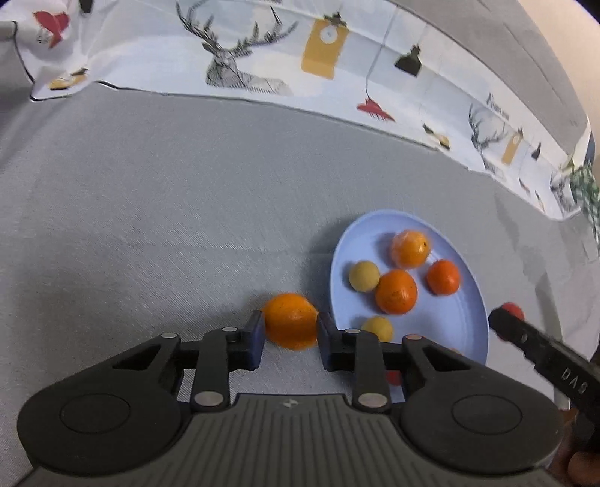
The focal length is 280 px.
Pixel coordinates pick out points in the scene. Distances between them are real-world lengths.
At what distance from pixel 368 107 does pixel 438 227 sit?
0.232 m

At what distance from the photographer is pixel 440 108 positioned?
19.03 inches

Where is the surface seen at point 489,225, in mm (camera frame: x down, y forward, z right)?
(-44, 400, 343)

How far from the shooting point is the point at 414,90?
0.448 meters

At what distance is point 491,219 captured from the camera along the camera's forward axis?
413 mm

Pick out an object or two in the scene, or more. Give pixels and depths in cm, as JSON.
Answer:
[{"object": "grey cloth", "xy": [150, 231], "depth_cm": 19.9}, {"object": "darker tangerine", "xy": [443, 277], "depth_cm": 25.3}, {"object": "wrapped orange", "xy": [410, 248], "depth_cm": 24.5}, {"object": "loose orange", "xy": [290, 325], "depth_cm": 14.5}, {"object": "pale blue plate", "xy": [468, 329], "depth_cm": 25.4}, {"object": "larger orange", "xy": [396, 290], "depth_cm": 21.6}]

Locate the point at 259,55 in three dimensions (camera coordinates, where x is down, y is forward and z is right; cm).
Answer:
(-30.6, 35.7, -5.3)

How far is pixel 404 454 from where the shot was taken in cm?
4.1

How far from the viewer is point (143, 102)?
0.249 m

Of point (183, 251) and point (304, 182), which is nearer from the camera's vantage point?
point (183, 251)

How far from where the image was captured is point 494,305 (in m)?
0.310

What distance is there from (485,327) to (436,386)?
25.0 centimetres

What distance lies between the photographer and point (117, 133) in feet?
0.722

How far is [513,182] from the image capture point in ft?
1.946

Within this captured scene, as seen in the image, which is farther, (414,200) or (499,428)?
(414,200)

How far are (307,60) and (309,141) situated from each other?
19.7 cm

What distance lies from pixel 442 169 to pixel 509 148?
1.395ft
